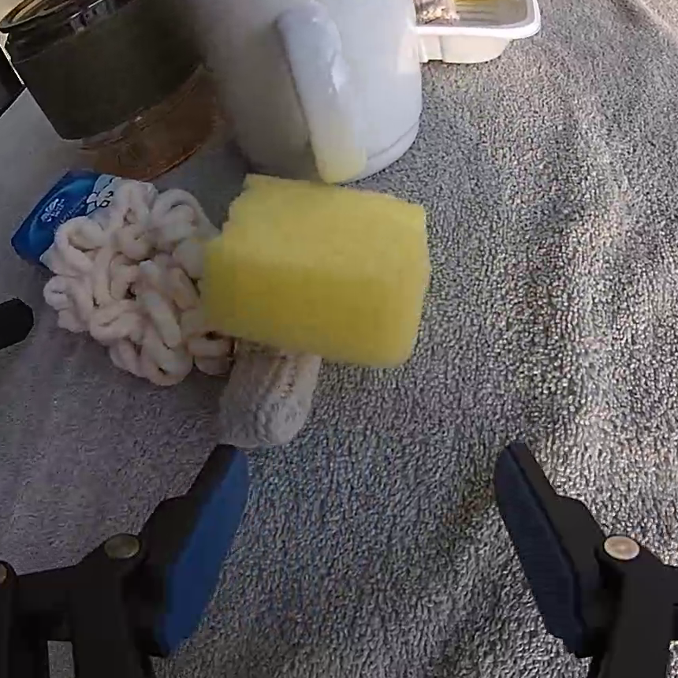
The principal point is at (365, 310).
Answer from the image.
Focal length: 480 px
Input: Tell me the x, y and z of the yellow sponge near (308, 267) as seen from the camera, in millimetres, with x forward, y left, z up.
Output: (107, 13, 14)
